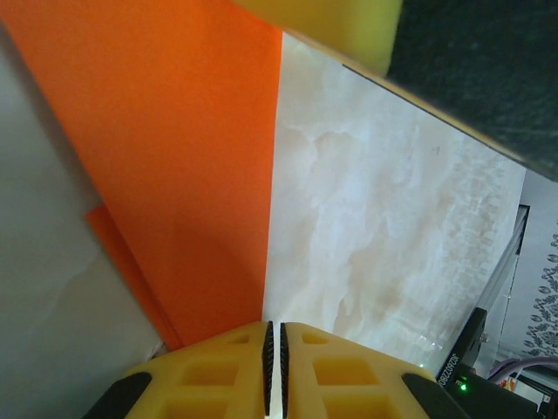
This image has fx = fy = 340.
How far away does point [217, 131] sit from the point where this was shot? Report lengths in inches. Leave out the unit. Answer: 2.7
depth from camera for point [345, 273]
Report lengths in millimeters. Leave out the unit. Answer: 126
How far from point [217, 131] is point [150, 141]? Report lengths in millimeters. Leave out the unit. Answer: 15
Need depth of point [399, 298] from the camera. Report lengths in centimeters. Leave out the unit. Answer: 17.5
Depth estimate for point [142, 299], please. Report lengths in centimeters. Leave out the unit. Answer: 6.7
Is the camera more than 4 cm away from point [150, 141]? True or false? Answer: true
